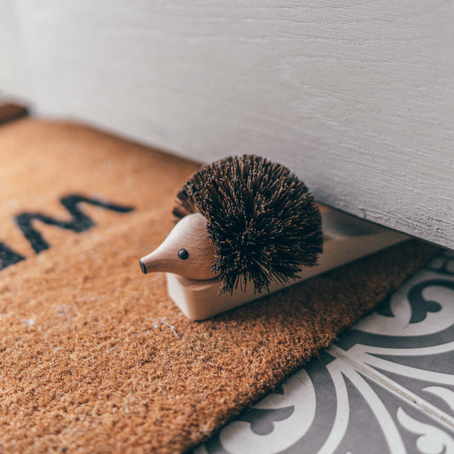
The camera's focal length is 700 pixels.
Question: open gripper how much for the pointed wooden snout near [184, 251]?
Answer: 1.7 in

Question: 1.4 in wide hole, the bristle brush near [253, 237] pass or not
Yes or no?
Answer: no

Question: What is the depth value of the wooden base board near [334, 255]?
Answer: 18.0 in

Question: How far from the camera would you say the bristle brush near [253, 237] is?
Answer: 15.8 in

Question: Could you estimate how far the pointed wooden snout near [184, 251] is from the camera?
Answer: 16.0 in

